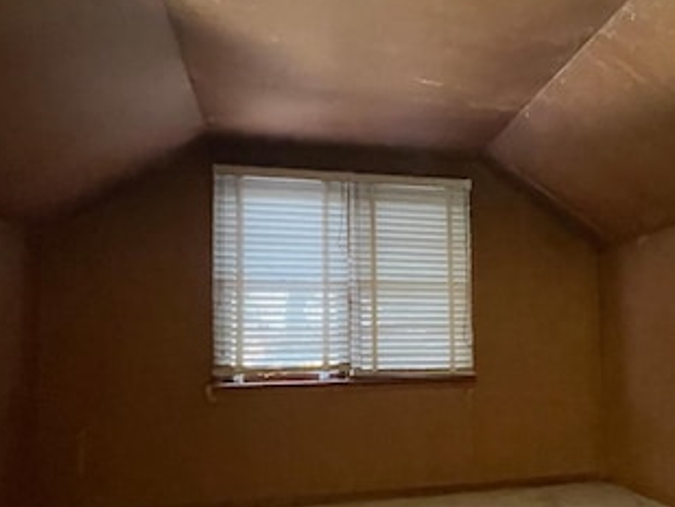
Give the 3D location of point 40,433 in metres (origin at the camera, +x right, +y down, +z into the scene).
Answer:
(-1.64, 1.05, 3.46)

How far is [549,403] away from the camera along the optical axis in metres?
3.80

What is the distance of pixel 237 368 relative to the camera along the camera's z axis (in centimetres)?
366

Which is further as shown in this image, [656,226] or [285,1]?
[656,226]

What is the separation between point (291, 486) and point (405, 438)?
0.78 metres

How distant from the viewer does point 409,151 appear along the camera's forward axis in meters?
3.91

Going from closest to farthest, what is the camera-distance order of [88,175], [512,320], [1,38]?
1. [1,38]
2. [88,175]
3. [512,320]

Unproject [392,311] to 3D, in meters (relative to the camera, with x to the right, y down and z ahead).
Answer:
(0.39, 0.41, 3.83)

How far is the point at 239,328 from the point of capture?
12.2 feet

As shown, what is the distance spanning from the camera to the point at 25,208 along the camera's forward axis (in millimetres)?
3276

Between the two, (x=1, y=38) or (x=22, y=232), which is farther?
(x=22, y=232)

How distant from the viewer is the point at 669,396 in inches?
125

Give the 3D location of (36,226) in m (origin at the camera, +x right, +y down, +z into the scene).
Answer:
(-1.63, -0.11, 3.57)

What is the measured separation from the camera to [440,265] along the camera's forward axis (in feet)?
12.9

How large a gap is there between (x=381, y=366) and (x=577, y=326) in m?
1.47

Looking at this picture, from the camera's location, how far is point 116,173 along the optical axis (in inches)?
137

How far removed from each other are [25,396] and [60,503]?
651 mm

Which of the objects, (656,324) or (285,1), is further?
(656,324)

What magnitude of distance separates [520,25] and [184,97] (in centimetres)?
166

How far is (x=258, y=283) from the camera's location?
376 cm

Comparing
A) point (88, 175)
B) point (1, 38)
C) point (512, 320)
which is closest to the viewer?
point (1, 38)

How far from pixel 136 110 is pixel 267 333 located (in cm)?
148

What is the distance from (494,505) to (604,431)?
1.09 metres
